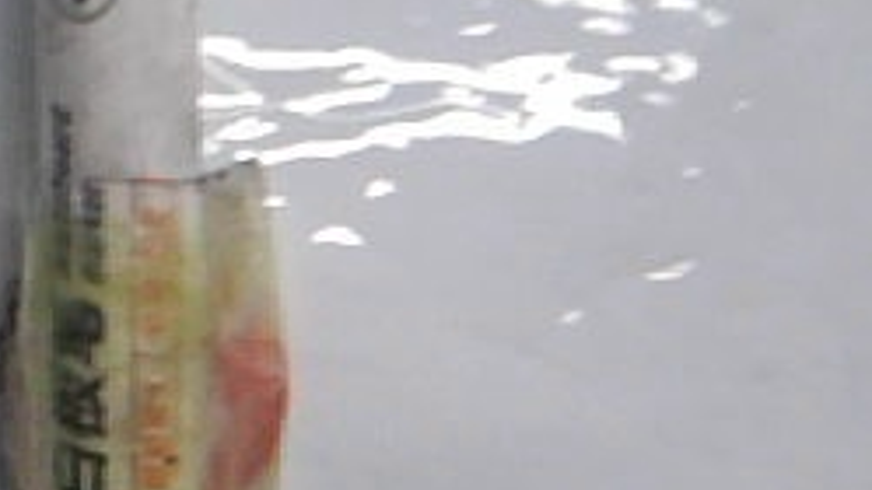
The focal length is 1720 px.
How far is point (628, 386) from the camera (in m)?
0.200
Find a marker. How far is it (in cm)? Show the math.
Pixel: (117, 330)
Edge pixels: (26, 388), (204, 388)
Span in pixels = 204 - 26 = 178 px
Physical span: about 1.7 cm
Depth = focal length * physical span / span in pixels = 1720 * 1.7 / 178 = 16.4 cm
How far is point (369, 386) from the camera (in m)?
0.194
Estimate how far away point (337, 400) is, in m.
0.194
